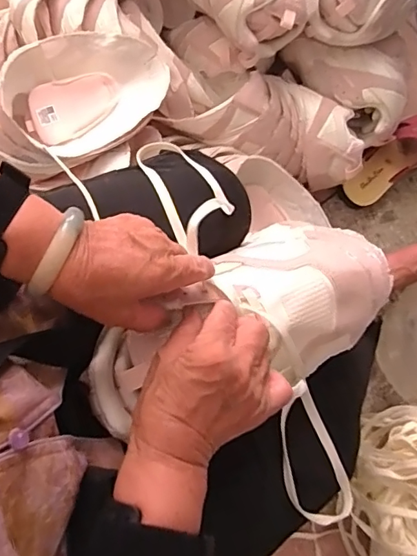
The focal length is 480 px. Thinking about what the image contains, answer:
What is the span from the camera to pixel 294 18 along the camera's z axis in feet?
2.038

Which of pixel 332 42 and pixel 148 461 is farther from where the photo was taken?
pixel 332 42

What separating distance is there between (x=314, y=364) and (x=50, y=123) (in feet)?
1.511

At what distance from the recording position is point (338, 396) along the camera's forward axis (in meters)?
0.511

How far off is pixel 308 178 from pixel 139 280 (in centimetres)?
49.9

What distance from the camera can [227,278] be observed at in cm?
40.2

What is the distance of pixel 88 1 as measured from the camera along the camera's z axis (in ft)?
2.066

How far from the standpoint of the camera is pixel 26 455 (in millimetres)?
289

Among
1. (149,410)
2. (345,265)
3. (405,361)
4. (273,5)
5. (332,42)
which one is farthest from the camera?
(405,361)

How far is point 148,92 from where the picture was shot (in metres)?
0.631

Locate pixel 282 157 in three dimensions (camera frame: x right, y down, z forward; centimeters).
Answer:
(11.1, -18.4, 72.4)

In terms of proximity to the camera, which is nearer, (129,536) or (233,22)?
(129,536)

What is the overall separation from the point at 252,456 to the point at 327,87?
569mm

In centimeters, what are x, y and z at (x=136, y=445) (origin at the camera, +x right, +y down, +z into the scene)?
(-4.6, 10.2, 31.1)

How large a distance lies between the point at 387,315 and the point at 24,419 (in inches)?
25.89

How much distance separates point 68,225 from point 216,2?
19.50 inches

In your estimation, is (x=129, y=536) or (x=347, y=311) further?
(x=347, y=311)

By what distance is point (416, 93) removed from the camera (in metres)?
0.861

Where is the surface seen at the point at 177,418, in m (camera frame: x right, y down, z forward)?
(-0.020, 0.085, 0.307)

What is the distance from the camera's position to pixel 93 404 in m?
0.391

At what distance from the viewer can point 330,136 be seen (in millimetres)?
697

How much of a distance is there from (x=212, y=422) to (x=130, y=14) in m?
0.606

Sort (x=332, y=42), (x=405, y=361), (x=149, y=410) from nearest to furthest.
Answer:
(x=149, y=410), (x=332, y=42), (x=405, y=361)
